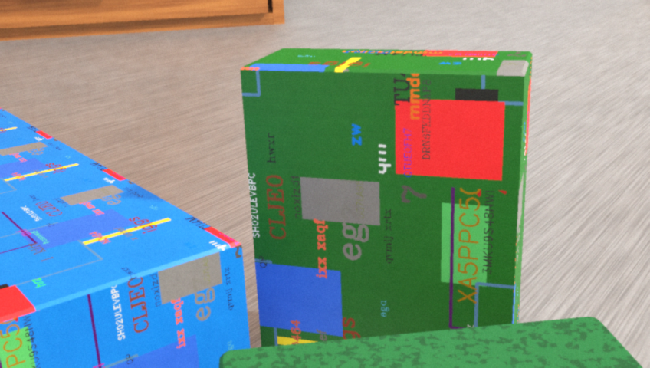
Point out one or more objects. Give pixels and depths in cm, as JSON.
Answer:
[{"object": "box", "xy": [385, 189], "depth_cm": 20.1}]

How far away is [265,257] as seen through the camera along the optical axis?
0.720ft

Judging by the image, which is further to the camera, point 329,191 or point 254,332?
point 254,332

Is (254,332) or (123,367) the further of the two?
(254,332)

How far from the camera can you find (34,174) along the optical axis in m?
0.248

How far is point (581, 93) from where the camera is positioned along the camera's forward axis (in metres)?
0.555

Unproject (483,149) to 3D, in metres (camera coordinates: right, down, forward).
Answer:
(0.040, -0.009, 0.189)

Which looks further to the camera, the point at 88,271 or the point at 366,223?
the point at 366,223

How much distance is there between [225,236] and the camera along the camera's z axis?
0.193m

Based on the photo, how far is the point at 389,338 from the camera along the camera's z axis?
17.1cm

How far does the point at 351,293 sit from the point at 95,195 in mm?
82

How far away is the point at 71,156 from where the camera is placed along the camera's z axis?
0.875 ft

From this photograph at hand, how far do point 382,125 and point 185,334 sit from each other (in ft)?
0.237

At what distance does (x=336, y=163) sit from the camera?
0.203 m

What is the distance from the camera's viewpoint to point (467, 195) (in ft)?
0.637

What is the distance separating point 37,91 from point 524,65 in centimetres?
54.2

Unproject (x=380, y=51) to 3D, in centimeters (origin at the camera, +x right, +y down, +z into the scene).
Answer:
(1.6, -3.8, 21.6)

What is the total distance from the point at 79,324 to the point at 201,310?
3.1cm
